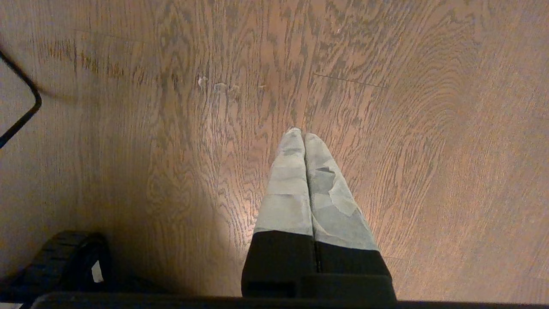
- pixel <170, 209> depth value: 544 millimeters
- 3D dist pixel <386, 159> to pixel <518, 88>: 258 millimeters
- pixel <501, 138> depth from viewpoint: 516 millimeters
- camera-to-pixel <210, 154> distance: 512 millimeters
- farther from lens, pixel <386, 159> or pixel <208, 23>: pixel <386, 159>
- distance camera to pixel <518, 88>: 489 millimeters
